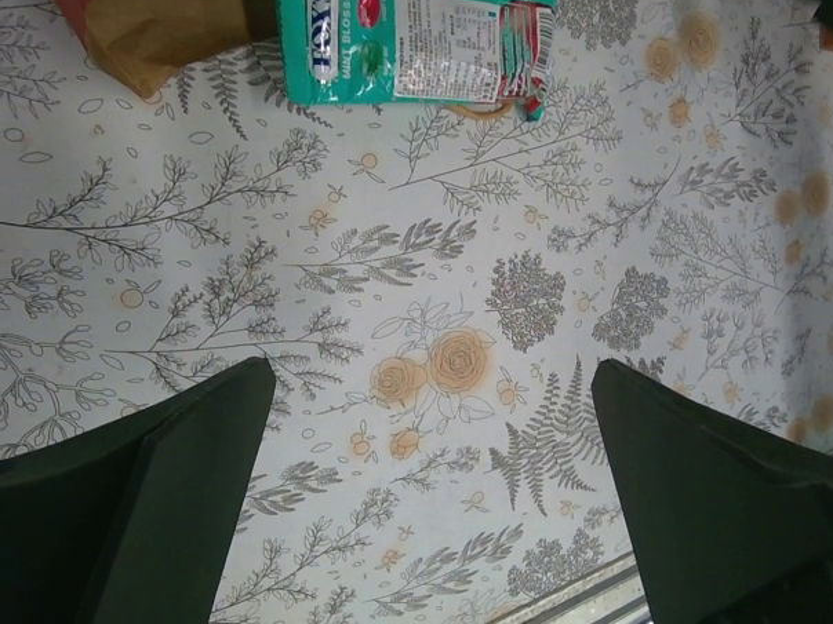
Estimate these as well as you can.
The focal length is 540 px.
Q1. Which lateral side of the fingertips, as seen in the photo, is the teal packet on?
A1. Left

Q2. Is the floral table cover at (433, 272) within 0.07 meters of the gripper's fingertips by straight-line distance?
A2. No

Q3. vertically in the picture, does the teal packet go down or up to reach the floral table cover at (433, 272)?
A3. Down

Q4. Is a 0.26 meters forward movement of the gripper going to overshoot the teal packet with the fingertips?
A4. Yes

